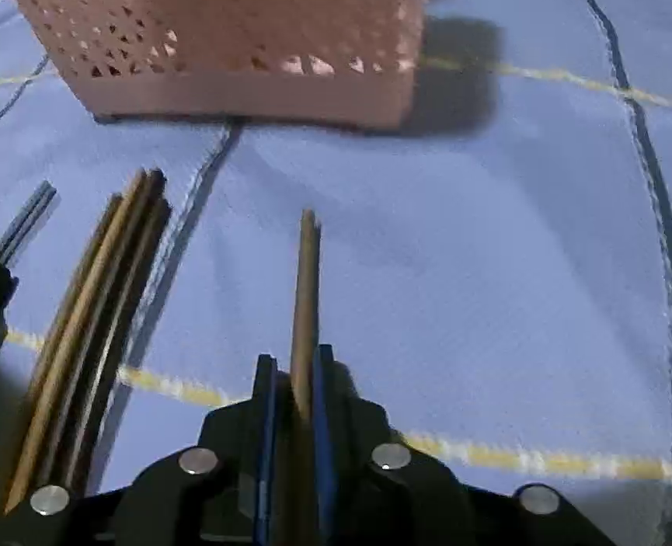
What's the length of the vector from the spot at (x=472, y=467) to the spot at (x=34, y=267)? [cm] About 16.8 cm.
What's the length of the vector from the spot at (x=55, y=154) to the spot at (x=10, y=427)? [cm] About 12.8 cm.
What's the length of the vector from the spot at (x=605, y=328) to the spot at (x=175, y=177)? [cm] About 15.6 cm.
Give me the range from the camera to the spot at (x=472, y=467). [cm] Approximately 11.1 cm.
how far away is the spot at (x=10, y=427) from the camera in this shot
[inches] It's 5.1 in away.
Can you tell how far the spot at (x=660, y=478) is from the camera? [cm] 9.8 cm.
